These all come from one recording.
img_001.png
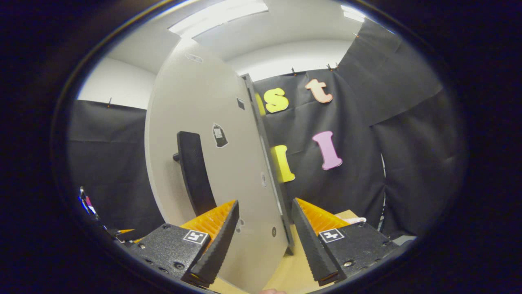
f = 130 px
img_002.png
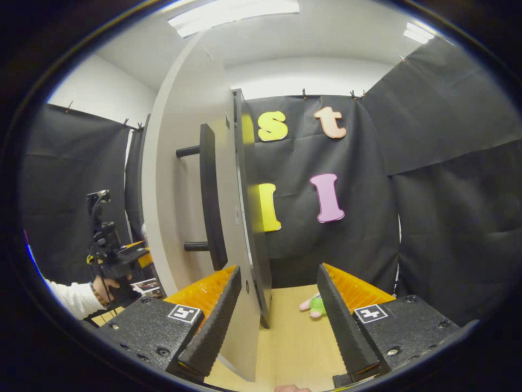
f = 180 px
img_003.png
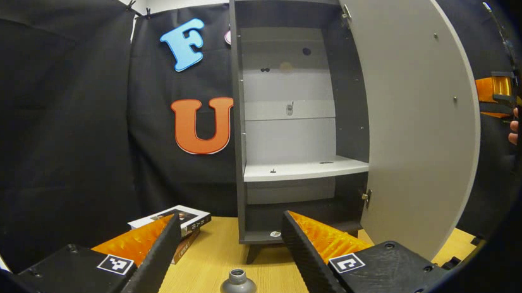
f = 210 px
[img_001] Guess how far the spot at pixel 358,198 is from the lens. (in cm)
83.2 centimetres
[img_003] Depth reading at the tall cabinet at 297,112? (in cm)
75.5 centimetres
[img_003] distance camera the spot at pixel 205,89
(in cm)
91.7 centimetres
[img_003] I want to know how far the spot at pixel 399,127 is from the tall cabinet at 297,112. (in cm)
44.4 centimetres
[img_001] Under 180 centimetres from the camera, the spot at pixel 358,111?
yes
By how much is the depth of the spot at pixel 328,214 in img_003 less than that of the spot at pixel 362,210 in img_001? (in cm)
21.7 centimetres
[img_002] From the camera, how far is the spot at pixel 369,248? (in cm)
92.9 centimetres
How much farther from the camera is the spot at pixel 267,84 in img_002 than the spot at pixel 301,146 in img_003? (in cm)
44.0 centimetres
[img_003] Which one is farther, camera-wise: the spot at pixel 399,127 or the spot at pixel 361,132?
the spot at pixel 361,132
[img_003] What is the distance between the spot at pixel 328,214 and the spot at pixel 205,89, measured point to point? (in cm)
81.2 centimetres
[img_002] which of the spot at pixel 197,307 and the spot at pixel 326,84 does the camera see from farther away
the spot at pixel 326,84
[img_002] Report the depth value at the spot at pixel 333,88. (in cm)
107.5 centimetres
